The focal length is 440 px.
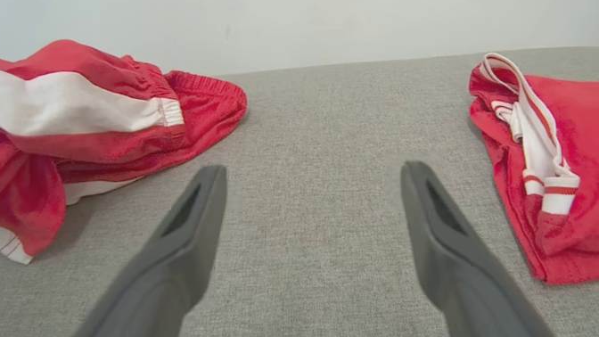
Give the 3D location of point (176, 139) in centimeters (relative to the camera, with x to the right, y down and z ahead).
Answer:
(-8.5, -2.1, 30.6)

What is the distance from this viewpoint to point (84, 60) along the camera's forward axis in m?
0.263

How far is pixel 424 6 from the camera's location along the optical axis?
610 mm

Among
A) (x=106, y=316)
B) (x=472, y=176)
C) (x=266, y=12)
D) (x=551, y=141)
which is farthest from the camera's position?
(x=266, y=12)

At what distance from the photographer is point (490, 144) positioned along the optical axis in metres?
0.286

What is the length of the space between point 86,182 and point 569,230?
28.0 cm

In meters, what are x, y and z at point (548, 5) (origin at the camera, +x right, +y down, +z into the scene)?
(0.363, -0.239, 0.598)

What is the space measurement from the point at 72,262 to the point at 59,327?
0.042 m

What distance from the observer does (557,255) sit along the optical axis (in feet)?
0.659

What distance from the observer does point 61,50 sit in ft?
0.880

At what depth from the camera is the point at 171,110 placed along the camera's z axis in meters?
0.303

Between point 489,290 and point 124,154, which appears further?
point 124,154

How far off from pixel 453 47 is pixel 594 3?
211 millimetres

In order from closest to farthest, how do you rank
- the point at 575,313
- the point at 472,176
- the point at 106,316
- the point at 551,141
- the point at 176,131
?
the point at 106,316, the point at 575,313, the point at 551,141, the point at 472,176, the point at 176,131

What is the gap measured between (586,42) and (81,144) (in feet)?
2.284

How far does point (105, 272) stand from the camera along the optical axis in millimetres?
244

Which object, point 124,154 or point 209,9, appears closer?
point 124,154

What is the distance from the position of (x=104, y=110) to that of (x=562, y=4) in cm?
63.4

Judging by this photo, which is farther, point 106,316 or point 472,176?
point 472,176

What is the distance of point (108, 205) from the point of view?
0.949 ft

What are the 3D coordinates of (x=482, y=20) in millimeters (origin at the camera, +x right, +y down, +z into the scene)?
(270, -220, 615)

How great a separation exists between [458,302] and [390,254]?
0.155 meters

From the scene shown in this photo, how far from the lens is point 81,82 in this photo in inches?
9.87
